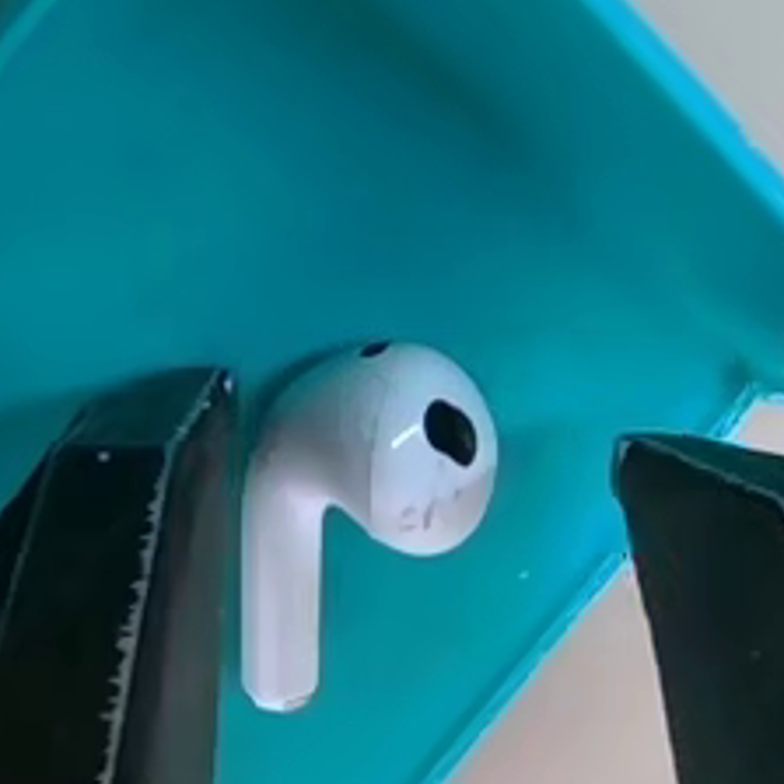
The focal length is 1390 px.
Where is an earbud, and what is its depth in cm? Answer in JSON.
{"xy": [383, 439], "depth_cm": 10.2}
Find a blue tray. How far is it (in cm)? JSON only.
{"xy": [295, 96], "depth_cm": 10.4}
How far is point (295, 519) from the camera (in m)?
0.107
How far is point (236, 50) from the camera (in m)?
0.101
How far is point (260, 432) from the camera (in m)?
0.110
